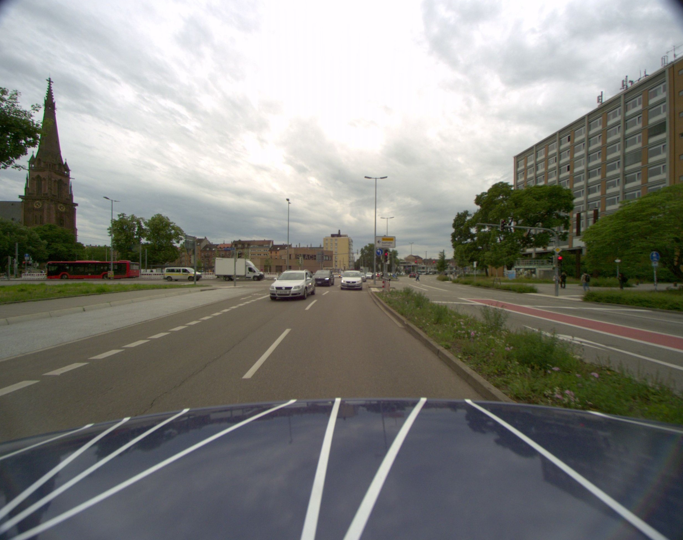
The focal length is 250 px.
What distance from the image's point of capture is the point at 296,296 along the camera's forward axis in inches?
470

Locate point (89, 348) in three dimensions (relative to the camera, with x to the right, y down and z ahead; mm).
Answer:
(-5781, 1785, 5697)

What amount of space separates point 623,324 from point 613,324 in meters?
0.44

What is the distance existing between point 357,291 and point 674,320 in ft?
50.3

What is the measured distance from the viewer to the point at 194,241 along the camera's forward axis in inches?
1056

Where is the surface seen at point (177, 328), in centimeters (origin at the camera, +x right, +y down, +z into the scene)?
(-489, 176, 745)

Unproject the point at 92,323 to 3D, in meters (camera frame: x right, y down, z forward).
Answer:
(-7.82, 1.69, 7.82)

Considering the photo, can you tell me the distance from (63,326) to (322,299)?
9674mm

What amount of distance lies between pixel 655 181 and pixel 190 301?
7541 cm

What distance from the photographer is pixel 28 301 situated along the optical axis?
32.6 ft

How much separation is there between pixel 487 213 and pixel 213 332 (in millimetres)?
58998

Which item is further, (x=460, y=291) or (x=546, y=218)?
(x=546, y=218)

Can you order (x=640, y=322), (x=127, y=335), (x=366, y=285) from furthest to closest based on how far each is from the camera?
(x=366, y=285)
(x=640, y=322)
(x=127, y=335)

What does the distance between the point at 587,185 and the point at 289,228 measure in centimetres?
6825

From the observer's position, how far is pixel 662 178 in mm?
45773

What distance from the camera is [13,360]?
4893 millimetres

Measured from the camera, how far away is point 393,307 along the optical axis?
964 centimetres

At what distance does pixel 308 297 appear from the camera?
1477 cm

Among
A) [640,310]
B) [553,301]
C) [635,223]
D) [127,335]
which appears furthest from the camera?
[635,223]

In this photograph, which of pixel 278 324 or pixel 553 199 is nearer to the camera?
pixel 278 324

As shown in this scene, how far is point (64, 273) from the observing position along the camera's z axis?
128 ft

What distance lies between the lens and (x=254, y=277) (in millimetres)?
36320

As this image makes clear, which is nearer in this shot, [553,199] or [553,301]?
[553,301]
